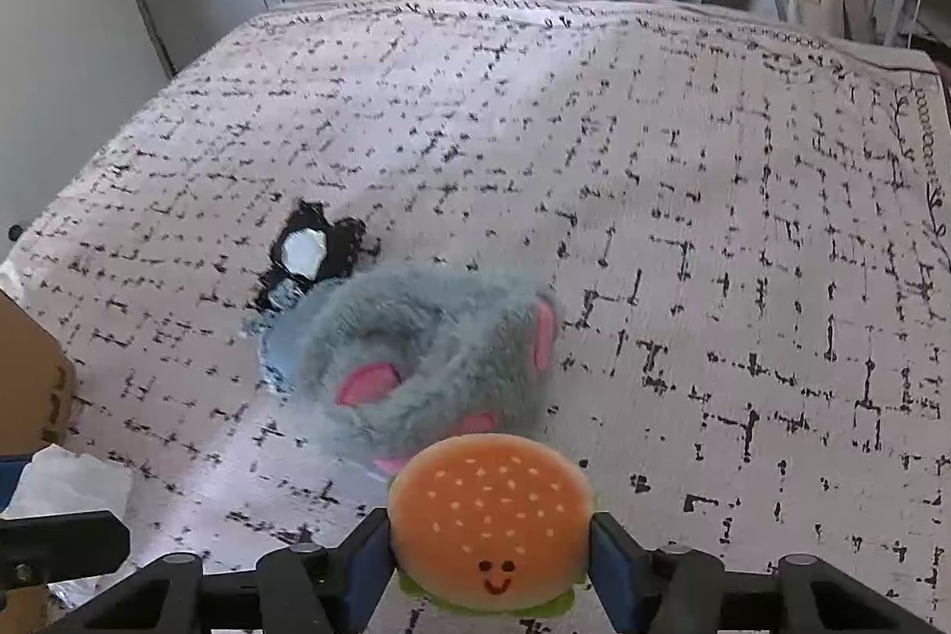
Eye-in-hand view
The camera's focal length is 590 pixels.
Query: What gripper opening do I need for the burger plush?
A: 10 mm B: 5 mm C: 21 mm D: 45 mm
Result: D
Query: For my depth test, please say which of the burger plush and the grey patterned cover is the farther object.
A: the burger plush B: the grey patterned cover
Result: B
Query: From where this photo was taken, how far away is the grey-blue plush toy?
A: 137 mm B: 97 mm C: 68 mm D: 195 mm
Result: D
